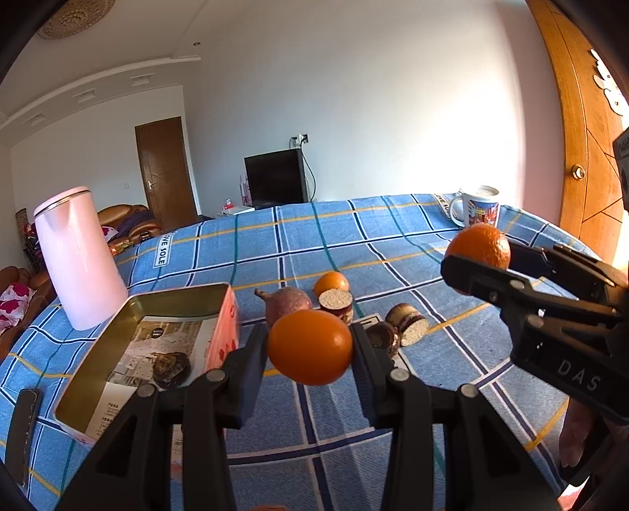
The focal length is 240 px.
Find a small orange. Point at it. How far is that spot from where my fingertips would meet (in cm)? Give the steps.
Where the fingertips would meet: pixel (307, 331), depth ≈ 13.1 cm
Small orange: pixel (309, 346), depth ≈ 9.5 cm
Ahead = object depth − fingertip depth = 9.5 − 13.1 = -3.6 cm
Right of the fingertips ≈ 0.1 cm
Down from the fingertips ≈ -0.3 cm
Distance = √(ahead² + right² + down²) = √((-3.6)² + 0.1² + (-0.3)²) = 3.6 cm
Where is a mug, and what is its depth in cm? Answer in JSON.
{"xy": [481, 206], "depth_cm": 36.7}
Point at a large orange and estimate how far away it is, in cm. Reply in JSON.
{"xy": [479, 242], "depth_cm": 10.6}
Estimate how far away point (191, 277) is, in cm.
37.3
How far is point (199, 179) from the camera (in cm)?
371.5
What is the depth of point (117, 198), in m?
2.950
